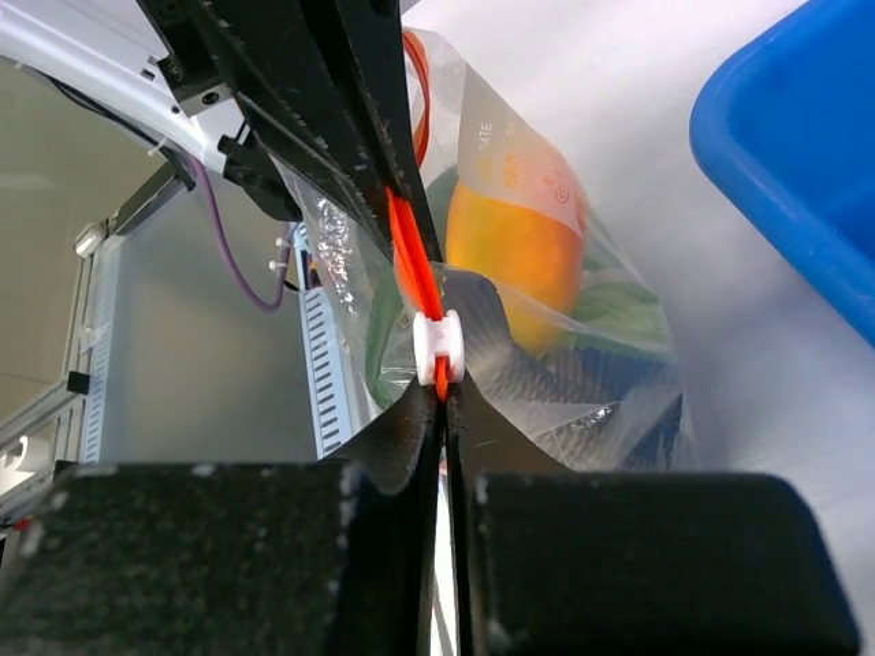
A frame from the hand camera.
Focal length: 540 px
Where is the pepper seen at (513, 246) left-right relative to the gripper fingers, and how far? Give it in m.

Estimate: 0.028 meters to the right.

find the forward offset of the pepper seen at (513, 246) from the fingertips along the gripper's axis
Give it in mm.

73 millimeters ahead.

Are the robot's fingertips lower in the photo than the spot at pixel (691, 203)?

Yes.

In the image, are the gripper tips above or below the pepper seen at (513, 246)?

The gripper tips appear below the pepper seen at (513, 246) in the image.

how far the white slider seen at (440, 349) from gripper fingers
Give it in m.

Something like 0.021 meters.

